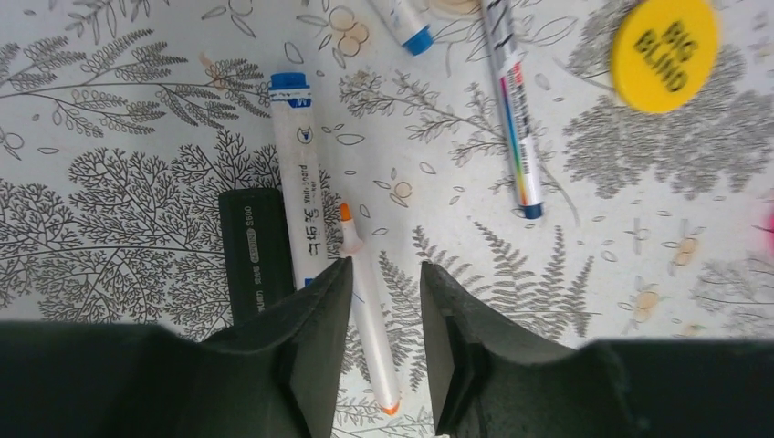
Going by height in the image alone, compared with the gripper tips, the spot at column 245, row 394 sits lower.
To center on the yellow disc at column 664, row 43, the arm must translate right.
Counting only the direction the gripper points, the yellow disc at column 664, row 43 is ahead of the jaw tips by 0.087 meters.
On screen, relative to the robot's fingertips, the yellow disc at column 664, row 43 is higher.
